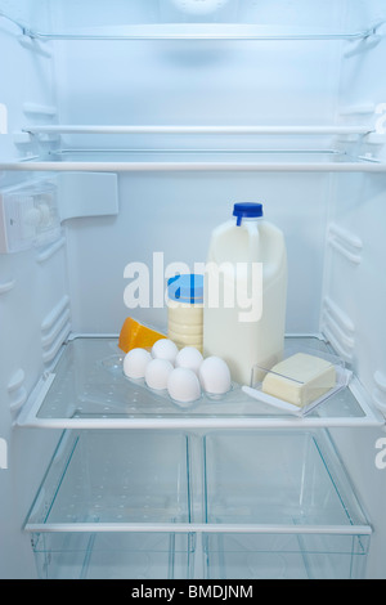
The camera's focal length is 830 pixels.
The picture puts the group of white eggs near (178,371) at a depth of 43.5 in.
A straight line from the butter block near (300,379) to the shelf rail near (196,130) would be 14.2 in long.
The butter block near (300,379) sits 43.1 in from the camera.
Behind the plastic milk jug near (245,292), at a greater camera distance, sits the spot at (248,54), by 6.9 in.
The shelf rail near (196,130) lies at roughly 43.9 in from the camera.
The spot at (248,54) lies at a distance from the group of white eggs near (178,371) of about 20.4 in.
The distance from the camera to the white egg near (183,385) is 43.4 in.
